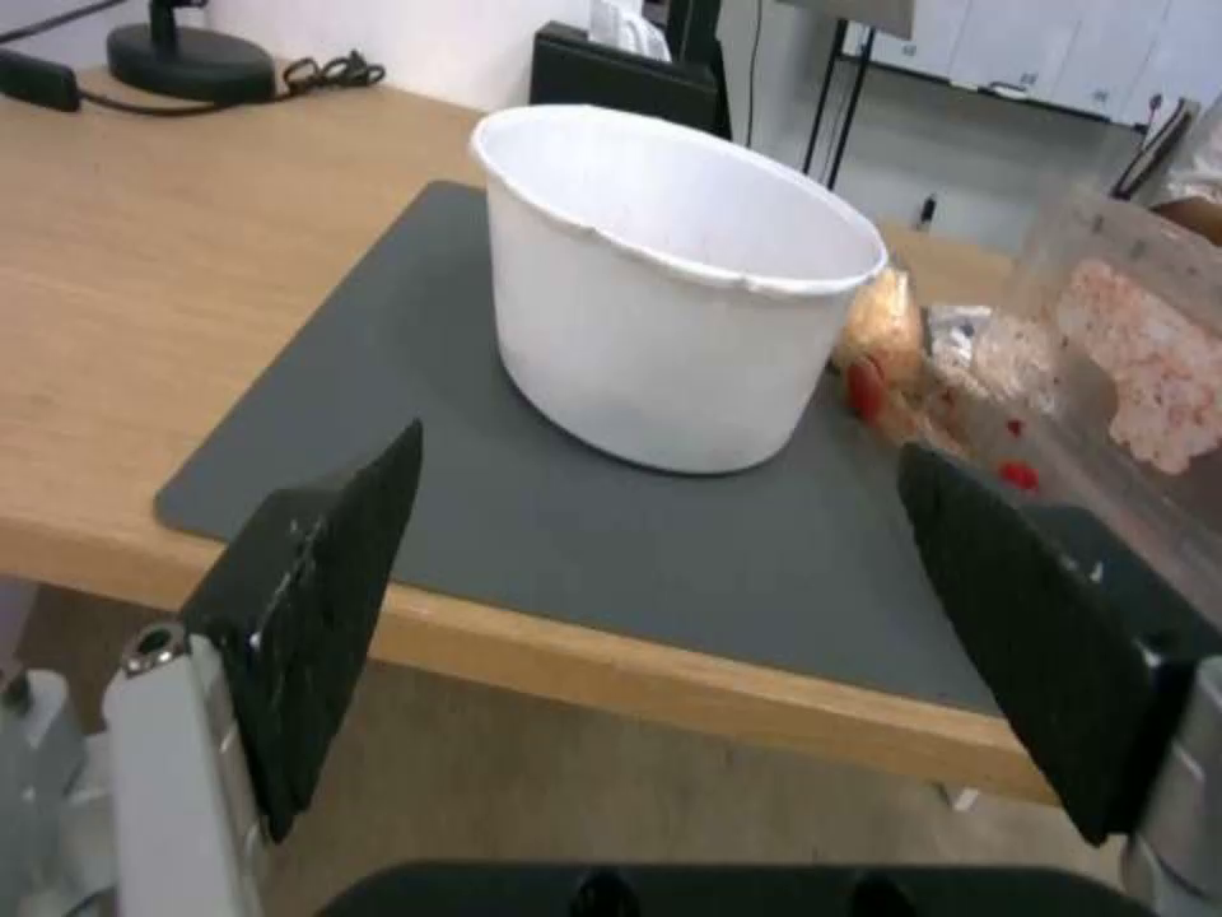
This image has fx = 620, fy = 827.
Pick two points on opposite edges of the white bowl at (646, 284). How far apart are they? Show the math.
Actual span ≈ 17.7 cm
Edges: (489, 206), (820, 371)
Apparent span = √((820 - 489)² + (371 - 206)²) = 370 px
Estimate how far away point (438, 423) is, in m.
0.310
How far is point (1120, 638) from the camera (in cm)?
7.7
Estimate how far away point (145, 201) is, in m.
0.420
